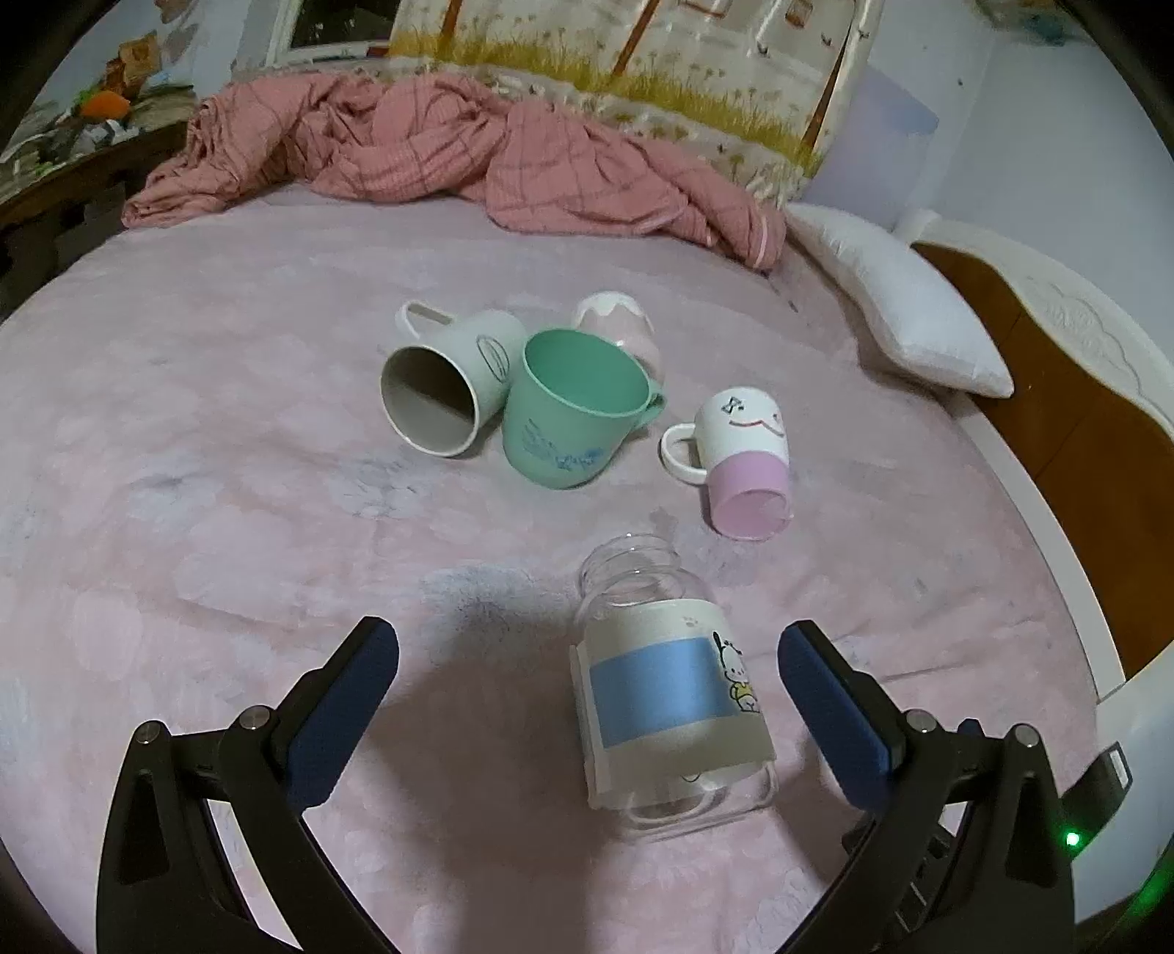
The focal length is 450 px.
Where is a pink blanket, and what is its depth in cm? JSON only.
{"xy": [540, 166], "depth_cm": 73.6}
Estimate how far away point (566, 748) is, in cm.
19.0
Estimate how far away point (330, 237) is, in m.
0.503
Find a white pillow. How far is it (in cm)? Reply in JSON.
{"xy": [927, 329], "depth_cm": 58.7}
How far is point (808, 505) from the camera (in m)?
0.386
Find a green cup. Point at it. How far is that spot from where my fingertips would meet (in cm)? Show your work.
Where the fingertips would meet: pixel (584, 609), depth ≈ 13.1 cm
Green cup: pixel (556, 419), depth ≈ 26.7 cm
Forward = object depth - fingertip depth = 26.7 - 13.1 = 13.6 cm
Right of the fingertips ≈ -1.7 cm
Down from the fingertips ≈ -7.8 cm
Total distance = √(forward² + right² + down²) = √(13.6² + (-1.7)² + (-7.8)²) = 15.8 cm
